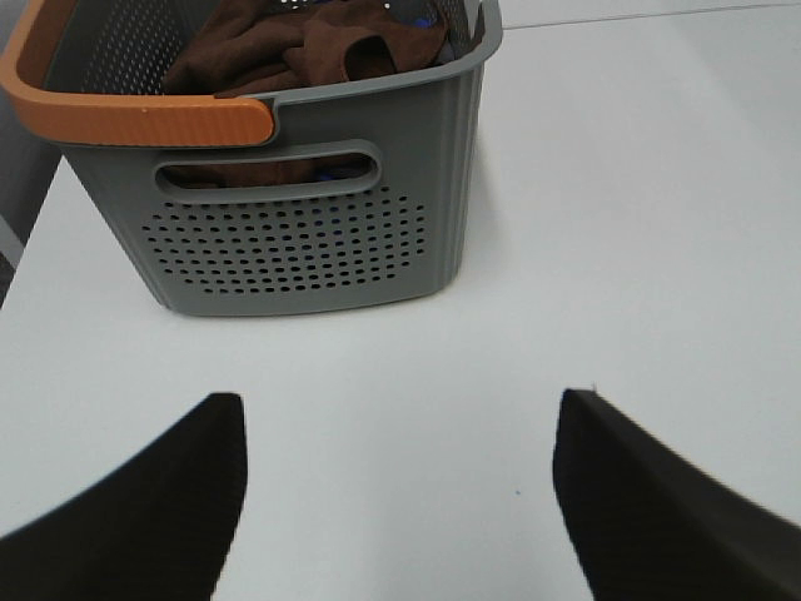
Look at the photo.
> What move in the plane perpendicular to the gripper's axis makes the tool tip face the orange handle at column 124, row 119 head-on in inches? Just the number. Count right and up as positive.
[-5.1, 1.4]
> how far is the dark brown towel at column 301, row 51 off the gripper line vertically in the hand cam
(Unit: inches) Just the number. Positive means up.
2.5
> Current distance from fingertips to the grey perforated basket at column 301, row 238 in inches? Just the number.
10.6
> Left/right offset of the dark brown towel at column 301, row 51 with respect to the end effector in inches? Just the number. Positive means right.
-2.4
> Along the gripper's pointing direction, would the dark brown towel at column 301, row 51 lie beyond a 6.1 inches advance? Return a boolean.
true
